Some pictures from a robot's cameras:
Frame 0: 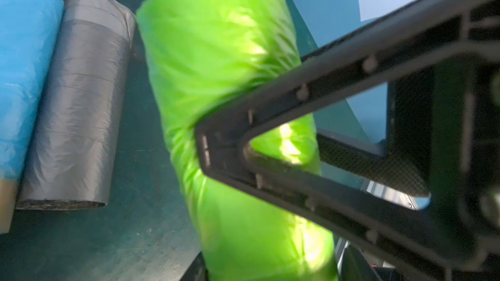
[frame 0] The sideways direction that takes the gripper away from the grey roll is right.
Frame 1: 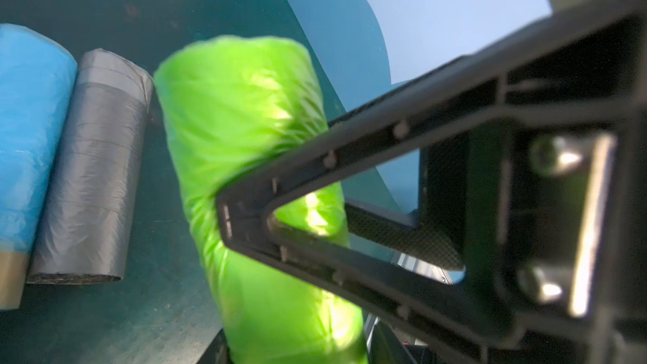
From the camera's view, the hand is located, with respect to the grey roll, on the right.
